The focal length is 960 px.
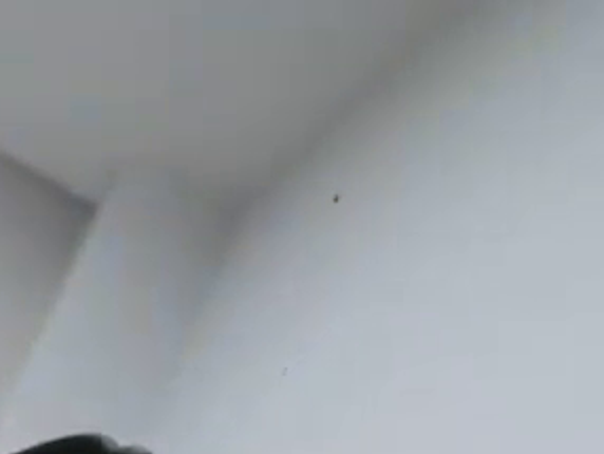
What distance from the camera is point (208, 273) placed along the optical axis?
7.516 feet

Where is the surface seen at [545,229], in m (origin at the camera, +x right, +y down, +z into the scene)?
(0.285, 0.005, 1.181)

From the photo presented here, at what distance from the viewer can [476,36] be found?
166.8 centimetres

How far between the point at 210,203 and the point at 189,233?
0.304 feet

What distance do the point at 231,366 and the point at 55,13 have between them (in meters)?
0.822

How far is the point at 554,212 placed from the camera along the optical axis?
46.58 inches

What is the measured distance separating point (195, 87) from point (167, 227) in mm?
418

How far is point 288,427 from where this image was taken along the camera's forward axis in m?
1.458

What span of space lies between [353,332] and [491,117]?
372 millimetres

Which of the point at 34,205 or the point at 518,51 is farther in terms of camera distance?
the point at 34,205

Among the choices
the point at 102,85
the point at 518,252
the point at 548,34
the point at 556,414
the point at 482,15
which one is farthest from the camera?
the point at 102,85

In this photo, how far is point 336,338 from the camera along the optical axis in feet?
4.890

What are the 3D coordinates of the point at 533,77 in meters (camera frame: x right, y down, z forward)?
(0.320, -0.207, 1.426)

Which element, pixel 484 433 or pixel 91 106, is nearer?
pixel 484 433

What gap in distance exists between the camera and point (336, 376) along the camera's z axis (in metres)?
1.418

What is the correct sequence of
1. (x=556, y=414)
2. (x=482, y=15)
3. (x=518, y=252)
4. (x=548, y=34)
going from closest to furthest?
1. (x=556, y=414)
2. (x=518, y=252)
3. (x=548, y=34)
4. (x=482, y=15)

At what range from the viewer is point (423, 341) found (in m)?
1.266

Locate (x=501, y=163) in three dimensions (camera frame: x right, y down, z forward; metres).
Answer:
(0.269, -0.084, 1.366)

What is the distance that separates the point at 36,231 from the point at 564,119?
5.022ft

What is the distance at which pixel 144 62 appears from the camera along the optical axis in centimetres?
203.2

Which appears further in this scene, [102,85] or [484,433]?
[102,85]

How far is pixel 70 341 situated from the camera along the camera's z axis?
2140 millimetres

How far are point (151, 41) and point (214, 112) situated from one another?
212mm
